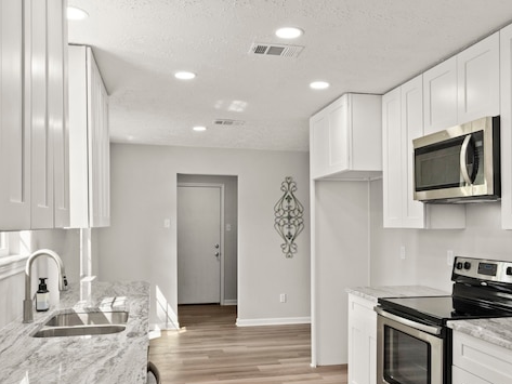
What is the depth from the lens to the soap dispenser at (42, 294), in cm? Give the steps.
Edge pixels: (41, 277), (42, 311)
True size across the line of sight ~ 18.9 cm
Size in the image = sqrt((42 - 41)**2 + (311 - 277)**2) = 34 px
Focal length ~ 490 px
Distance = focal length * true size / size in the image = 490 * 18.9 / 34 = 272.4 cm
